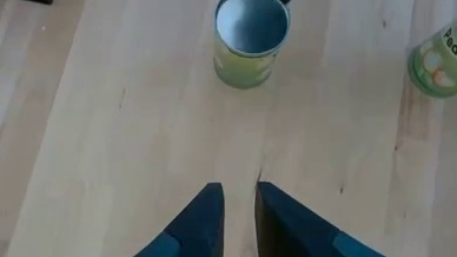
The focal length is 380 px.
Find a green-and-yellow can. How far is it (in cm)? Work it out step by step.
Position in the image: (252, 20)
Edge pixels: (216, 34), (285, 38)
Size in pixels = √((285 − 216)² + (38 − 34)²) = 69 px
Physical size ≈ 6.2 cm
Depth = focal length × physical size / size in pixels = 380 × 6.2 / 69 = 34.1 cm
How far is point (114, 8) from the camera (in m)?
0.45
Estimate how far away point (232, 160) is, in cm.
41.1
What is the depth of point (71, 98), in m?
0.43
